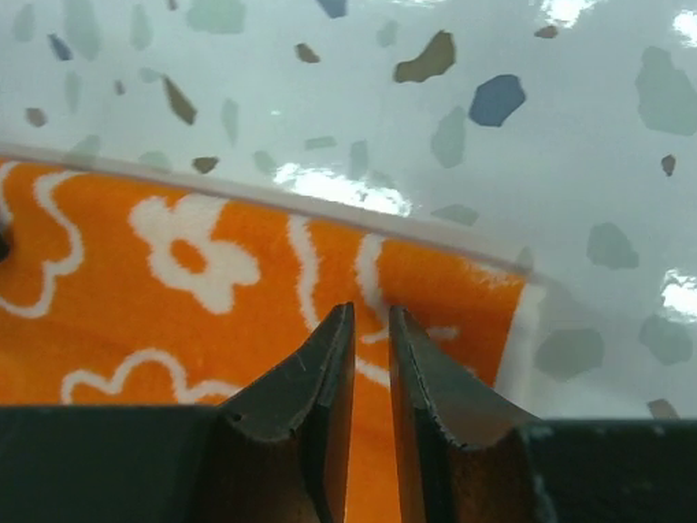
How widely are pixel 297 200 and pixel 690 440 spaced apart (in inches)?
6.06

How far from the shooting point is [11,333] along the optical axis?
0.826 feet

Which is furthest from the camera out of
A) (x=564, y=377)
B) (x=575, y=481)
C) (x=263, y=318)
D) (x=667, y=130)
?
(x=263, y=318)

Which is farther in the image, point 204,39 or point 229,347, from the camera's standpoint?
point 229,347

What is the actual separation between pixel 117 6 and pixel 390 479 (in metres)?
0.188

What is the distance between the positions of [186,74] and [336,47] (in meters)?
0.055

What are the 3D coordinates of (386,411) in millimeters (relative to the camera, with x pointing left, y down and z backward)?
(-13, 51, -183)

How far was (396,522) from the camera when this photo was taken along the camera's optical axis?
196 millimetres

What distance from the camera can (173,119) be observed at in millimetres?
187

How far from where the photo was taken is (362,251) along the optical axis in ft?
0.544

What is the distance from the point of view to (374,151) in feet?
0.529

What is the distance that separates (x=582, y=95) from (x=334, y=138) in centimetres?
7.1

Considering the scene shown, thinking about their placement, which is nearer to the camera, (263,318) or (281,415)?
(281,415)

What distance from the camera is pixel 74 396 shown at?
24.1 centimetres

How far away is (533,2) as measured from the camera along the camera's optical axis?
5.14 inches

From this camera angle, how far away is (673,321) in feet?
0.466

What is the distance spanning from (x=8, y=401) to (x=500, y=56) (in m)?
0.271

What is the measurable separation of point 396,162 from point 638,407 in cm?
10.2

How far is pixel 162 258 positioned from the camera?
0.198 m

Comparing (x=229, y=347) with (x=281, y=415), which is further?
(x=229, y=347)

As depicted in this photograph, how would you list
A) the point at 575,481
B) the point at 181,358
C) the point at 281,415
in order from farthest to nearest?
the point at 181,358 > the point at 281,415 > the point at 575,481

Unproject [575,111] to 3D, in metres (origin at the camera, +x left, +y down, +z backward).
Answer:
(-0.059, -0.039, -0.135)

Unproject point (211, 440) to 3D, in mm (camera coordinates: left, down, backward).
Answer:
(9, 12, -35)
